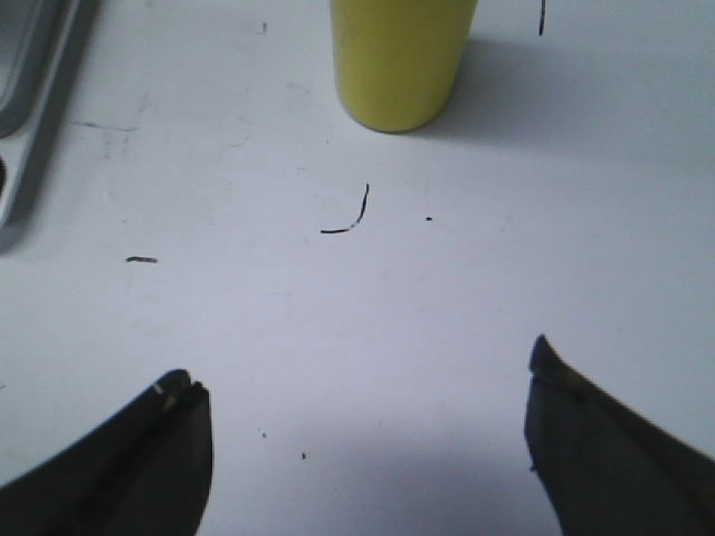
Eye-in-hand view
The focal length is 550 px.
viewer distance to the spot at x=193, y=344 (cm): 26.5
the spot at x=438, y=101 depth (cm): 28.0
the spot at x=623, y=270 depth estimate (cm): 27.5
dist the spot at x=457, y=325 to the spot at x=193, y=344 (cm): 12.8
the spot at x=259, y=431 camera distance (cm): 25.5
